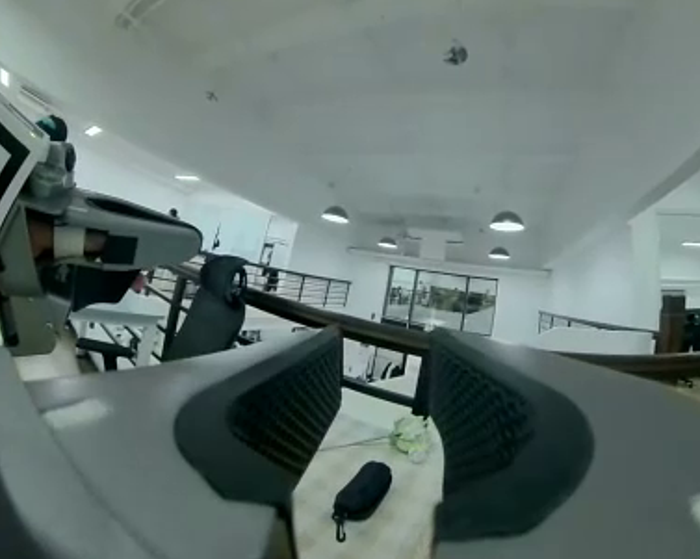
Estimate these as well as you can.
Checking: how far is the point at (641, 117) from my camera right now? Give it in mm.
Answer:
1363 millimetres
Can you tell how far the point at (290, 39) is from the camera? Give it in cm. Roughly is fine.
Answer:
238 centimetres
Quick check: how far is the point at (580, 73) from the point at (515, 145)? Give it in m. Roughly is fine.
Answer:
1.57 metres
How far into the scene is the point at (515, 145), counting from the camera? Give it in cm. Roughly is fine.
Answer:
335 centimetres
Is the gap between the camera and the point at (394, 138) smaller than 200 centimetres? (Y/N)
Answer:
N
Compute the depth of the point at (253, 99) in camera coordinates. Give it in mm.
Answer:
3641 millimetres
